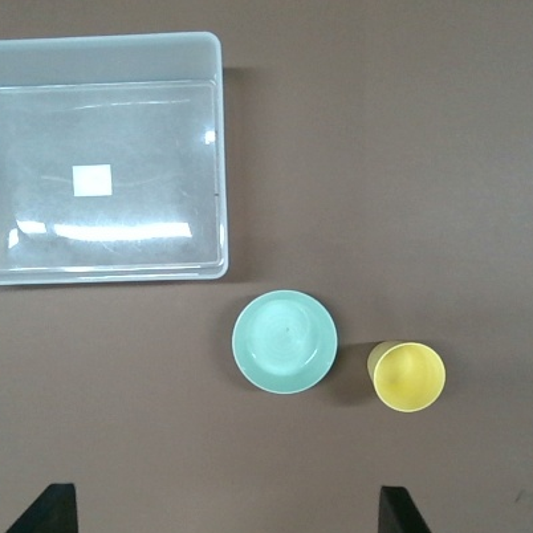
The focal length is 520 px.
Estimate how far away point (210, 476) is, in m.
0.653
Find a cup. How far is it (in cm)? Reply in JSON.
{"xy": [407, 378], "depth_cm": 61.0}
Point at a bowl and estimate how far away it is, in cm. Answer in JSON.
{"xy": [284, 342], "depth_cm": 63.6}
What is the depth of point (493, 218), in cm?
61.7
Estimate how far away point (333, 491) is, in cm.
65.7
